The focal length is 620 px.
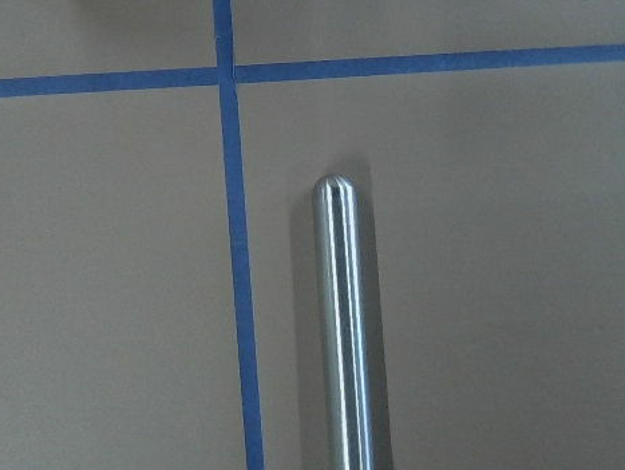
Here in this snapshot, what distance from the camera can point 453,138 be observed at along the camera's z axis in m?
0.35

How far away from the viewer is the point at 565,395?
1.227 ft

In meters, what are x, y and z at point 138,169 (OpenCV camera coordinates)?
(-0.096, -0.036, 0.338)

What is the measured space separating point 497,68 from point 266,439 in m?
0.25

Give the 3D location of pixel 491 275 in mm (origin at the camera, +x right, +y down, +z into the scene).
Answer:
(103, 23, 363)

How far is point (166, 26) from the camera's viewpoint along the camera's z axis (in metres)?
0.33

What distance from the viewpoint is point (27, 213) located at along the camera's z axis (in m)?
0.33

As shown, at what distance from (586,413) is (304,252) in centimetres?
19.2

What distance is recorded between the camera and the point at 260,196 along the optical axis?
1.134 feet

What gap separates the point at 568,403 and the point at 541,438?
0.03 meters

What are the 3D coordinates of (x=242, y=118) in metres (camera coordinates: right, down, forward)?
(-0.039, -0.064, 0.341)

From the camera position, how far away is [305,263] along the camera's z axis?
35.1cm

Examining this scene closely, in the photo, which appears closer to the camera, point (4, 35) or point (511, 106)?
point (4, 35)

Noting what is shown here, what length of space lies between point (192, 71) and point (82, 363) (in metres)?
0.17

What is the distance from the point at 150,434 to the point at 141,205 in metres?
0.13

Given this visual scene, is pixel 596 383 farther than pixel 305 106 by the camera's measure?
Yes

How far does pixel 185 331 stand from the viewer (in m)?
0.35

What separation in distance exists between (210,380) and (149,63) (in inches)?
7.06

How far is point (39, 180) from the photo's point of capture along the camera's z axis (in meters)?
0.33

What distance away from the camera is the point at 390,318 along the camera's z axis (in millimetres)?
358
